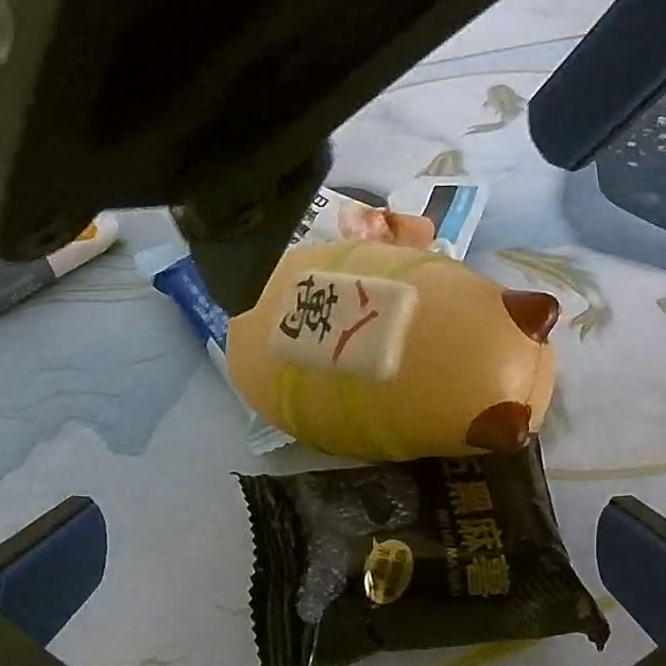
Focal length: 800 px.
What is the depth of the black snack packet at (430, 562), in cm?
16.0
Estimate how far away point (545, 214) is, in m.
0.29
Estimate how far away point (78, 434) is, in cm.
22.3
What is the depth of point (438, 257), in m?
0.17
